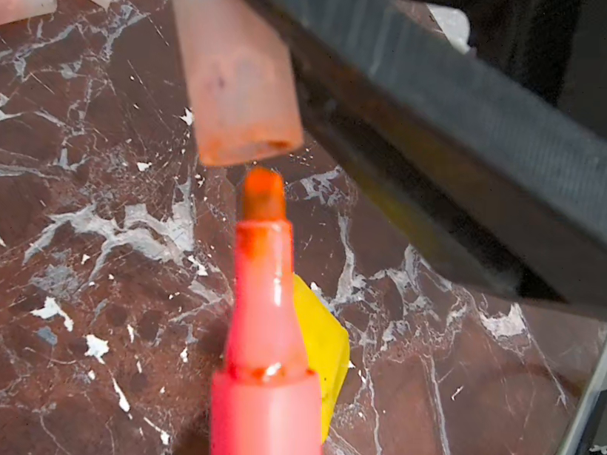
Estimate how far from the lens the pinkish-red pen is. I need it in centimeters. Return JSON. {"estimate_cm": 6.0}
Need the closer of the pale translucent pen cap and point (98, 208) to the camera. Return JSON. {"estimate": "pale translucent pen cap"}
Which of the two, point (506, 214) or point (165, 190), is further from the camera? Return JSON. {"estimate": "point (165, 190)"}
